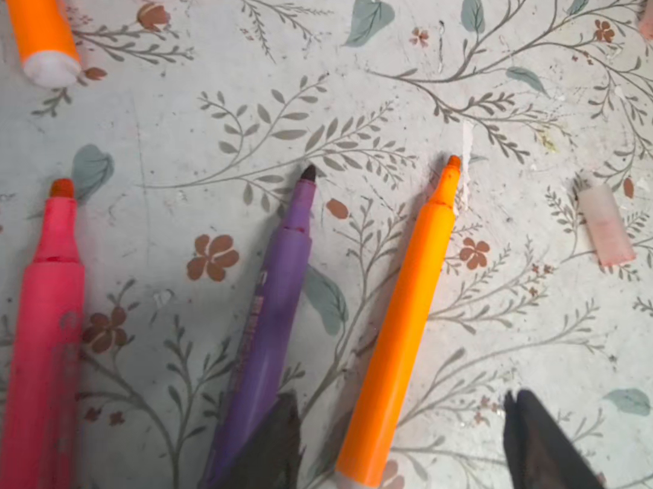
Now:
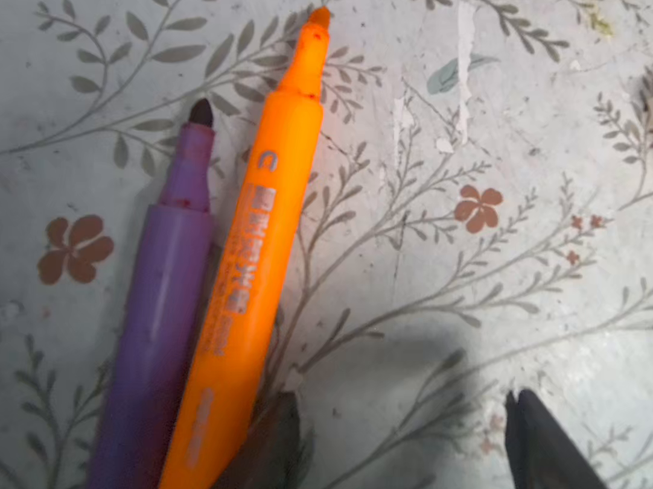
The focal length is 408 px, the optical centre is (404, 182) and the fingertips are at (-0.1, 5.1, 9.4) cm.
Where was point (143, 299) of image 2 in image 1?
[273, 291]
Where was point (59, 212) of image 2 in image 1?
[204, 231]
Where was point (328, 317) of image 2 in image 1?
[377, 319]
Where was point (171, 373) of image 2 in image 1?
[281, 345]
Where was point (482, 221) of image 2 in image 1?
[477, 262]
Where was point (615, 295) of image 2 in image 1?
[559, 319]
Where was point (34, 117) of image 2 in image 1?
[192, 165]
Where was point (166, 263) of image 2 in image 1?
[289, 267]
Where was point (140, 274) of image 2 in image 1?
[272, 273]
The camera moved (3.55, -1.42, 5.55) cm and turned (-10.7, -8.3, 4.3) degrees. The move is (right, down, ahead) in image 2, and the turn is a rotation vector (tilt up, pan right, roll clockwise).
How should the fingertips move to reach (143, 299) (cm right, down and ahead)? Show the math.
In image 1: (273, 291)
Lens distortion: small
Corrected for the turn = (273, 291) rotated by (10.7, 8.3, -4.3) degrees = (344, 217)
Disparity in x = 344 − 143 = 201 px
Pixels from centre = 344 − 404 = -60 px
Depth = (focal length × move right − pixels from centre × move ahead) ÷ disparity = (408 × 3.55 − (-60) × 5.55) ÷ 201 = (1448.4 − (-333)) ÷ 201 = 1781.4 ÷ 201 = 8.9 cm
Right of the camera = (x − centre x) × depth ÷ focal length = (143 − 404) × 8.9 ÷ 408 = -5.7 cm
Down from the camera = (y − centre y) × depth ÷ focal length = (299 − 182) × 8.9 ÷ 408 = 2.6 cm
From the fingertips = (right, down, depth) − fingertips = (-5.7, 2.6, 8.9) − (-0.1, 5.1, 9.4) = (-5.6, -2.5, -0.5) cm
Would closing now pinch that exact spot? no
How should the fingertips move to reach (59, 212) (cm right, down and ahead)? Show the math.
In image 1: (204, 231)
Lens distortion: small
Corrected for the turn = (204, 231) rotated by (10.7, 8.3, -4.3) degrees = (275, 166)
Disparity in x = 275 − 59 = 216 px
Pixels from centre = 275 − 404 = -129 px
Depth = (focal length × move right − pixels from centre × move ahead) ÷ disparity = (408 × 3.55 − (-129) × 5.55) ÷ 216 = (1448.4 − (-715.95)) ÷ 216 = 2164.35 ÷ 216 = 10.0 cm
Right of the camera = (x − centre x) × depth ÷ focal length = (59 − 404) × 10.0 ÷ 408 = -8.5 cm
Down from the camera = (y − centre y) × depth ÷ focal length = (212 − 182) × 10.0 ÷ 408 = 0.7 cm
From the fingertips = (right, down, depth) − fingertips = (-8.5, 0.7, 10.0) − (-0.1, 5.1, 9.4) = (-8.4, -4.4, 0.6) cm
Would closing now pinch that exact spot? no
